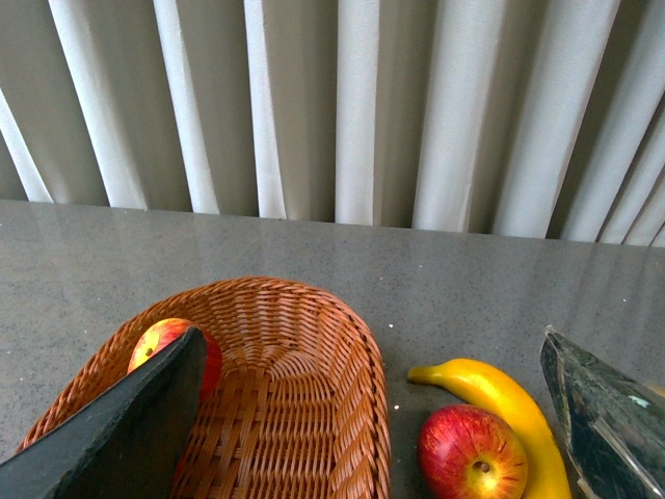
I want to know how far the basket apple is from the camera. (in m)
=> About 0.337 metres.
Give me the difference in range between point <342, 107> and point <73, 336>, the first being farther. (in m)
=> About 0.133 metres.
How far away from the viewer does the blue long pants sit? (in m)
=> Not visible.
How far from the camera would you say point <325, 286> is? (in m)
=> About 0.545 metres.
